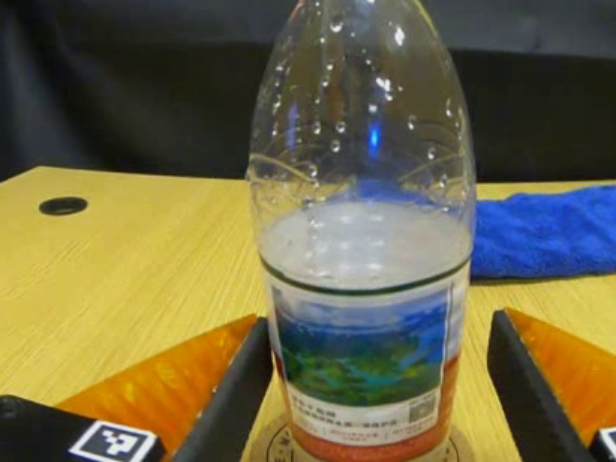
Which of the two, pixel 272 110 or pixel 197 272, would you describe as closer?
pixel 272 110

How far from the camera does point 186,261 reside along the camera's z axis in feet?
1.18

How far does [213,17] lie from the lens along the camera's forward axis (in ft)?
1.57

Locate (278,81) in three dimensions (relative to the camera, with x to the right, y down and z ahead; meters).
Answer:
(-0.008, -0.039, 0.105)

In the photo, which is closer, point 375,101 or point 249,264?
point 375,101

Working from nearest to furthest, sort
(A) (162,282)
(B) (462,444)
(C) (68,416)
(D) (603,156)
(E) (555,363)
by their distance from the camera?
(C) (68,416) < (E) (555,363) < (B) (462,444) < (A) (162,282) < (D) (603,156)

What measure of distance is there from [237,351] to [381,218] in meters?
0.07

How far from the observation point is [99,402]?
4.36 inches

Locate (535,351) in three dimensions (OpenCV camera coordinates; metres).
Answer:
(0.064, 0.044, 0.125)

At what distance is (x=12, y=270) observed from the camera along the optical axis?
1.034 feet

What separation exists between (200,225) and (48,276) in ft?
0.51

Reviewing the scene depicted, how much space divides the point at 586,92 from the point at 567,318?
1.133 feet

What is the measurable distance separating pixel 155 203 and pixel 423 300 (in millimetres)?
419

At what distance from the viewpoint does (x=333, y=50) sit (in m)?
0.10

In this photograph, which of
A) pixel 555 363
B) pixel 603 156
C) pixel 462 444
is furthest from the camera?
pixel 603 156

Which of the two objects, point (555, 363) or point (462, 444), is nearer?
point (555, 363)

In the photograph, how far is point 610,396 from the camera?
96 millimetres

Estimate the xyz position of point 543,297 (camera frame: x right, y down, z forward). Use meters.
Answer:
(0.151, 0.057, 0.285)

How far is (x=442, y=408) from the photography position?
0.14 m

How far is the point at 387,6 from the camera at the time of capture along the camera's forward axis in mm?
94

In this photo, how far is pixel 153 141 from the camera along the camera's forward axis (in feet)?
1.87

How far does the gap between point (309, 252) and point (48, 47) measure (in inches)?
24.79

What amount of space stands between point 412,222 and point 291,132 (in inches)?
1.39
